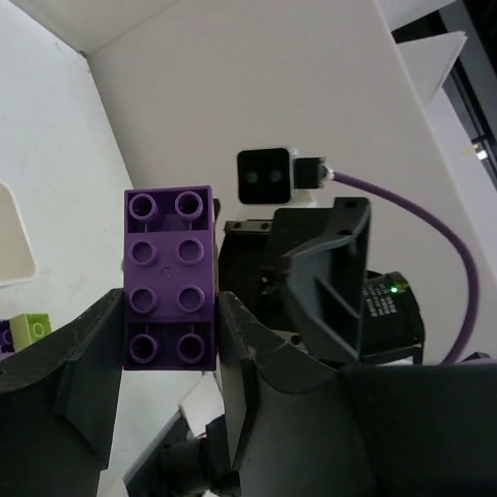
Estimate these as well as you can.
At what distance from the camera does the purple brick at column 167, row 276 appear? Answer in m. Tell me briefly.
The purple brick at column 167, row 276 is at a depth of 0.138 m.

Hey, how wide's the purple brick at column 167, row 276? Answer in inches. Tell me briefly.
For the purple brick at column 167, row 276, the width is 1.3 in.

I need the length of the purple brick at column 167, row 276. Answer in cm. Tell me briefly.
At its longest, the purple brick at column 167, row 276 measures roughly 6.3 cm.

